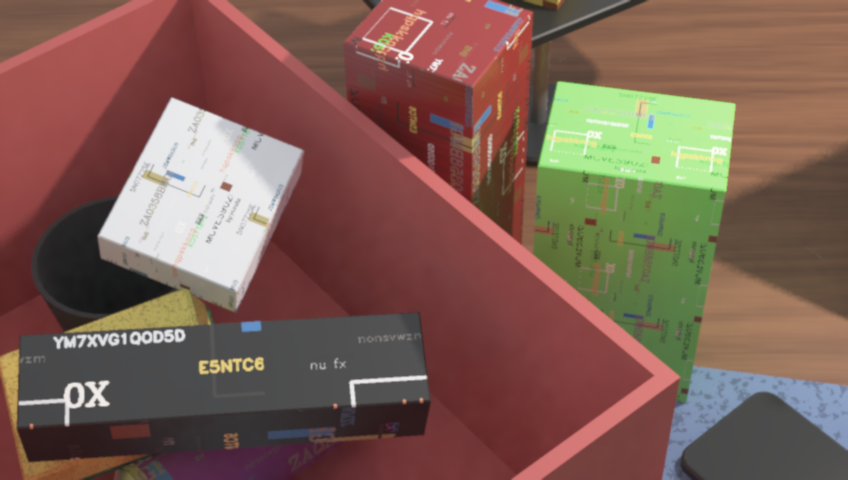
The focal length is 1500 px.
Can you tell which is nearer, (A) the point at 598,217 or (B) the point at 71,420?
(B) the point at 71,420

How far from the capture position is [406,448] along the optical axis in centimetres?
82.9

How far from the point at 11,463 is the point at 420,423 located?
9.84 inches

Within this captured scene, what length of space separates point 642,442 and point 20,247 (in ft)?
1.32

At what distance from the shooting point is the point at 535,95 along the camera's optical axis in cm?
98.5

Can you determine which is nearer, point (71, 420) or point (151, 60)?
point (71, 420)

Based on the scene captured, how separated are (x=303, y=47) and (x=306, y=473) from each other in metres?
0.37

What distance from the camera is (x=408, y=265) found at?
2.610ft

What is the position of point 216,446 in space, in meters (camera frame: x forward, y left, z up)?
(0.720, 0.099, -0.099)

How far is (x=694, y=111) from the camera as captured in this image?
766 millimetres

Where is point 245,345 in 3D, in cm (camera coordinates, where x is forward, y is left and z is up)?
(71.0, 8.4, -5.0)

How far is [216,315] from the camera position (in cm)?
89.7

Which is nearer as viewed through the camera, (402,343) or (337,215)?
(402,343)

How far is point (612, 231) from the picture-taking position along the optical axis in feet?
2.51

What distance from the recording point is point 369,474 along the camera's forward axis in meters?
0.82

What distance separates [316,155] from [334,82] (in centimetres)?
23.5

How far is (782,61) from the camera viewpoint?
105.5 cm
